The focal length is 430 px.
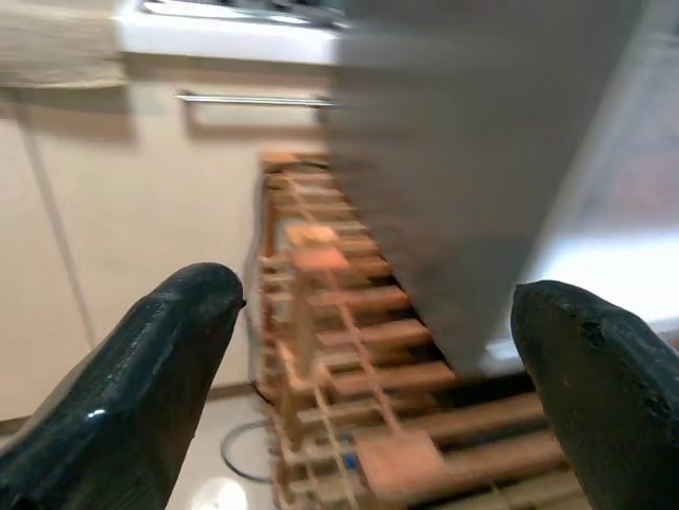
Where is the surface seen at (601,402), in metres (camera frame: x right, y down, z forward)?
(0.043, 0.025, 0.069)

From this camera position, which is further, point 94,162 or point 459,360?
point 94,162

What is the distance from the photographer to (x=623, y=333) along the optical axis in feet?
0.224

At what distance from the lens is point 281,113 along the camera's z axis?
1.959 feet

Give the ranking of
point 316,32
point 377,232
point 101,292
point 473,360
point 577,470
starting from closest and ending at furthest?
point 577,470 → point 473,360 → point 377,232 → point 316,32 → point 101,292

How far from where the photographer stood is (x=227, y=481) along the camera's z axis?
0.818 metres

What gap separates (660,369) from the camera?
62mm

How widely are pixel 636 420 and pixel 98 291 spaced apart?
0.773m

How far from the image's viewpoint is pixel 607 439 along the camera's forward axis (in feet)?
0.224

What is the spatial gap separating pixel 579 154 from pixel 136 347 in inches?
7.77

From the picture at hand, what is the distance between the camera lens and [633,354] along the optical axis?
0.213ft

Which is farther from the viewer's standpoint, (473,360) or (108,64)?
(108,64)

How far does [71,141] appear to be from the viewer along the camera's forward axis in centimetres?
55.9

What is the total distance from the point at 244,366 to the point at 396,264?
1.912ft

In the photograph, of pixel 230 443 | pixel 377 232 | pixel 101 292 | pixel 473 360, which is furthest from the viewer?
pixel 230 443

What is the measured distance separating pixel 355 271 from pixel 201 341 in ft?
1.111

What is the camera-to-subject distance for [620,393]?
6.5 cm

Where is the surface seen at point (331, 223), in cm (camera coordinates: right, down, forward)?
(-0.9, -2.9, 48.5)

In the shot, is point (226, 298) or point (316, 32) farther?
point (316, 32)

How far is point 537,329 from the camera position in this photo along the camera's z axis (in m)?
0.090

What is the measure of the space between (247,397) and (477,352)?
2.588 feet

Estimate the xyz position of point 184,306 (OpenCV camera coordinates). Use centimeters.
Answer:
(-2.7, 1.0, 7.5)

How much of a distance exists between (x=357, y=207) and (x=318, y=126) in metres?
0.180
